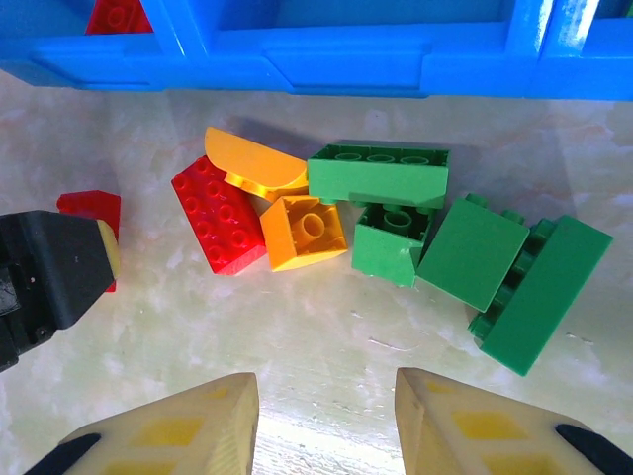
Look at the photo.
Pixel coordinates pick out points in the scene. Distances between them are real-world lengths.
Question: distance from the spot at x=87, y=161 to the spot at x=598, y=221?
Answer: 12.3 in

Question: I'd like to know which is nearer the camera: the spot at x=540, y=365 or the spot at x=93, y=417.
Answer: the spot at x=540, y=365

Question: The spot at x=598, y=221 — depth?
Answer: 6.8 in

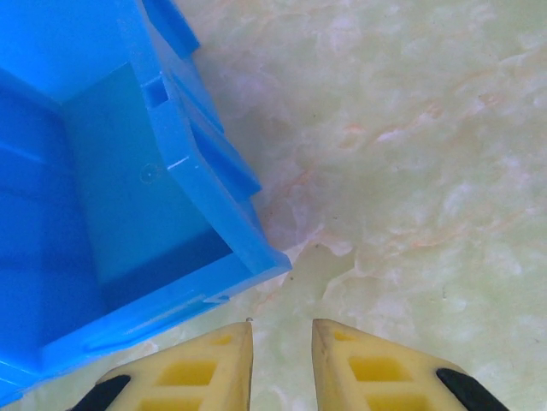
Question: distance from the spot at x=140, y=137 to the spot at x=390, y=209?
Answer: 7.6 in

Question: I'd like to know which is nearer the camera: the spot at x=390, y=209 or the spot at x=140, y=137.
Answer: the spot at x=390, y=209

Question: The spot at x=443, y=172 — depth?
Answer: 7.7 in

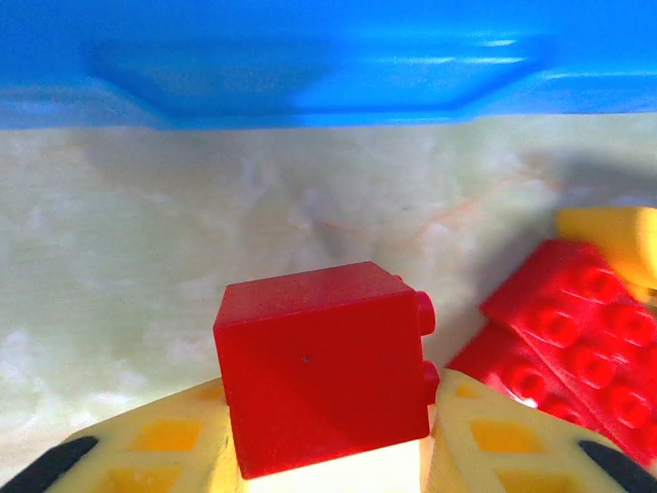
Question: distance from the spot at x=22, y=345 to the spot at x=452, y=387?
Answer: 4.6 in

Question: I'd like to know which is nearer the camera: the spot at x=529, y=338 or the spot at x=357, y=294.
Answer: the spot at x=357, y=294

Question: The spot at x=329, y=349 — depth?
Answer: 3.1 in

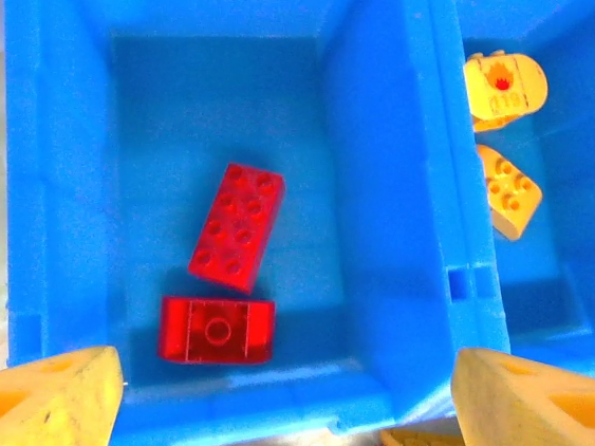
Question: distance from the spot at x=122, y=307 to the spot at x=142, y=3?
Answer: 6.4 in

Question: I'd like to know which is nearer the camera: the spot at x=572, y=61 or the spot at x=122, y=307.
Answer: the spot at x=122, y=307

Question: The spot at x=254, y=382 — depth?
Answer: 9.1 in

